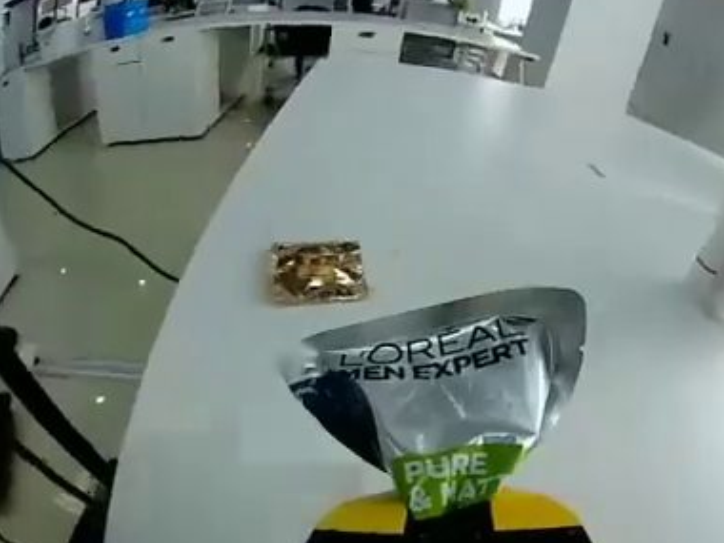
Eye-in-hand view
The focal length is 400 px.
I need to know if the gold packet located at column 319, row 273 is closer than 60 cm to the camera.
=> Yes.
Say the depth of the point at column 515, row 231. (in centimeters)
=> Approximately 32.0 cm.
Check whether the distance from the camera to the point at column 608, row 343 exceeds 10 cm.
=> Yes.
